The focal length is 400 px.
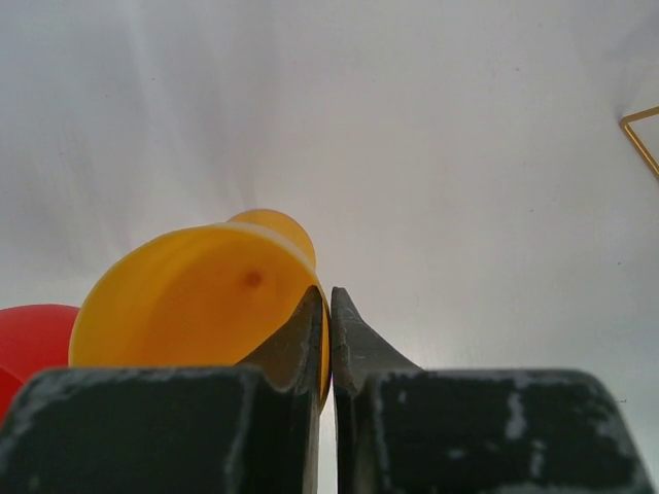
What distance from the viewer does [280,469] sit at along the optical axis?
5.4 cm

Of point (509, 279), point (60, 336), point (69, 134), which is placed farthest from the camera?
point (509, 279)

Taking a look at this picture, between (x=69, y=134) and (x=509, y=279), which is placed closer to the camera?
(x=69, y=134)

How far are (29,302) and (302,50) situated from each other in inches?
10.14

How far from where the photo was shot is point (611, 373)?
31.6cm

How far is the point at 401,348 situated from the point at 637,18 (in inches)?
11.27

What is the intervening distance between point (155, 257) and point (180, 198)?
11.5cm

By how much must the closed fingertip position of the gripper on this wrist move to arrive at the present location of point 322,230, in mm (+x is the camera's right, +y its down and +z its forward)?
(-5, -31, 135)

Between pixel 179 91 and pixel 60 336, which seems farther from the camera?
pixel 179 91

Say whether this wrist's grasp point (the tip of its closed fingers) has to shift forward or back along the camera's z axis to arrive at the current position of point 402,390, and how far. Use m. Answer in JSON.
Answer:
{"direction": "back", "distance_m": 0.116}

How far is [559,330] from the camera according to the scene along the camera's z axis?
0.308 meters

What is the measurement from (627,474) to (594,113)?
32.5cm

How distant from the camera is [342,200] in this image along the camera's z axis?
28.2 centimetres

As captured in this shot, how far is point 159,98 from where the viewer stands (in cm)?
26.5

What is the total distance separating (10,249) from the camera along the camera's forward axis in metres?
0.273

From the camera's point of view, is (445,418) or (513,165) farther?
(513,165)

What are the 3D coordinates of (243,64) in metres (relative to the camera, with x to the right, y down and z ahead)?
(-0.059, -0.122, 0.265)

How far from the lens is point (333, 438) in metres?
0.309

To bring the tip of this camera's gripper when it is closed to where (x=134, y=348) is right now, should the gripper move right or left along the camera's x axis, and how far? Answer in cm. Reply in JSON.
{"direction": "left", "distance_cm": 7.6}

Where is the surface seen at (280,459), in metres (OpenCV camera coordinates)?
(-0.007, 0.028, 0.053)

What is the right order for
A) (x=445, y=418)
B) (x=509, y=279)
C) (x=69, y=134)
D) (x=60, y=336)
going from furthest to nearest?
(x=509, y=279)
(x=69, y=134)
(x=60, y=336)
(x=445, y=418)

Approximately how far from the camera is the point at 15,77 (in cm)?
25.7

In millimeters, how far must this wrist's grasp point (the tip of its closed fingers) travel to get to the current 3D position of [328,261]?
139

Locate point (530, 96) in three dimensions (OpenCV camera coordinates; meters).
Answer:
(0.140, -0.107, 0.280)

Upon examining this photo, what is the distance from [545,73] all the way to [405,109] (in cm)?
10.3

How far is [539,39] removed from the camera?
0.900 ft
